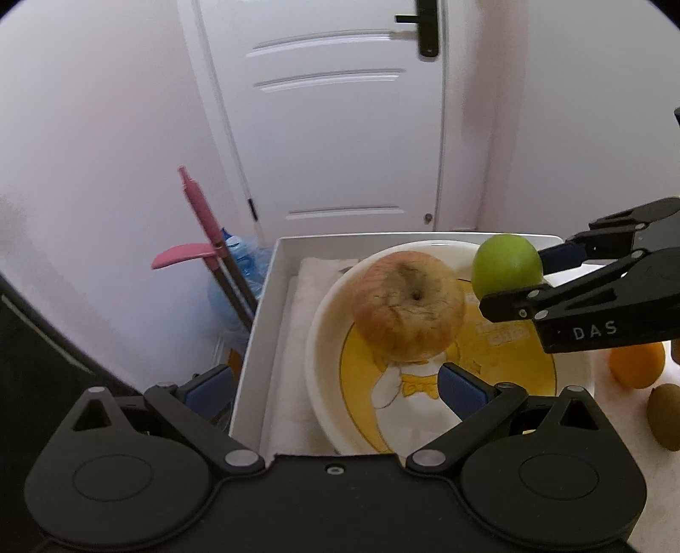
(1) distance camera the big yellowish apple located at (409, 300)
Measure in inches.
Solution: 6.9 in
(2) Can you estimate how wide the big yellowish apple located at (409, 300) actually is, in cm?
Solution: 6.9 cm
